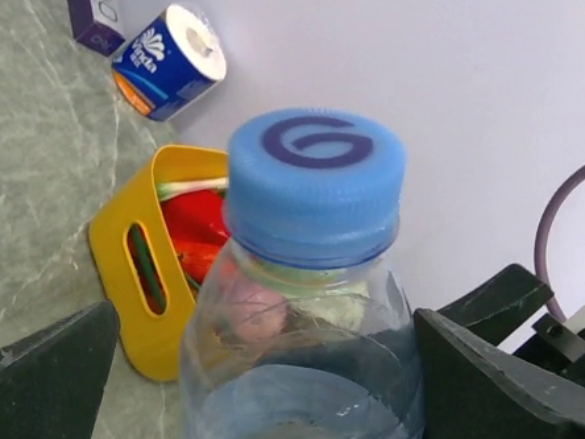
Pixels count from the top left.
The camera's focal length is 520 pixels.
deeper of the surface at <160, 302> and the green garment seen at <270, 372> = Not in frame
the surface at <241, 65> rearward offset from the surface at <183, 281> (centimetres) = 30.4
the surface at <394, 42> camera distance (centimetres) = 62.5
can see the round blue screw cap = Yes
